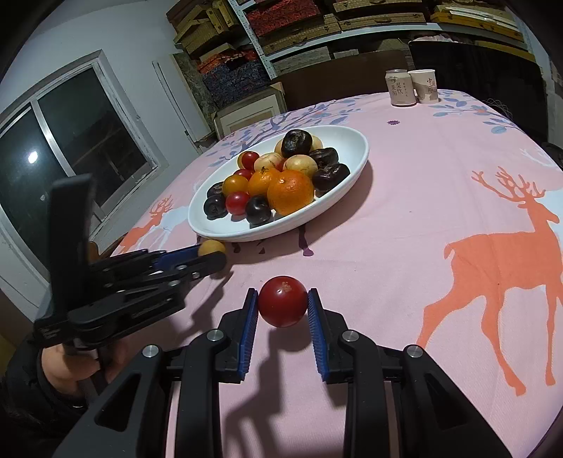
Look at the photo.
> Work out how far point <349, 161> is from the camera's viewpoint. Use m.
approximately 0.247 m
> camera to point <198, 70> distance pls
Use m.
approximately 1.309 m
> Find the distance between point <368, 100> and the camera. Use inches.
approximately 18.4 in
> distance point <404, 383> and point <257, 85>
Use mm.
approximately 1741 mm
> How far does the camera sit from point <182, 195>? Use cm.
approximately 44.1 cm
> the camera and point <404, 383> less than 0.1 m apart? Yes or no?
yes
